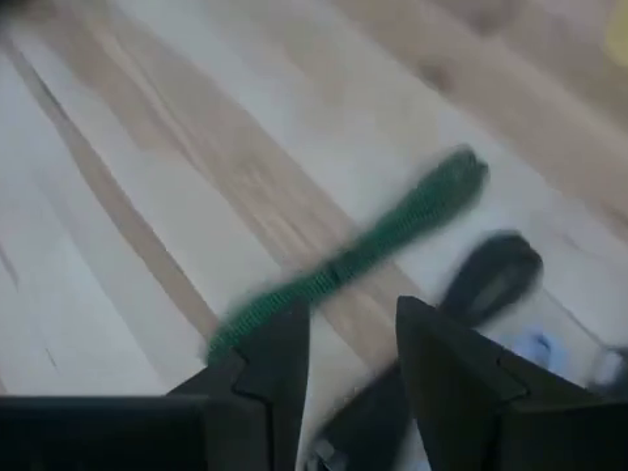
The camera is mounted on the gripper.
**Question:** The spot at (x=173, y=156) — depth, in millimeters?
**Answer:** Maybe 264 millimeters.

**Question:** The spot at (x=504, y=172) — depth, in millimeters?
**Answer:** Maybe 225 millimeters.

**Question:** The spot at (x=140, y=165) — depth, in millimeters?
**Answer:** Maybe 266 millimeters.

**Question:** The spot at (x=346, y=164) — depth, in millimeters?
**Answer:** Maybe 242 millimeters.

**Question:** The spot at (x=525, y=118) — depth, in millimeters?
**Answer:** Maybe 231 millimeters.

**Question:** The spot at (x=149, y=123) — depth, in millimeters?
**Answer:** Maybe 275 millimeters.

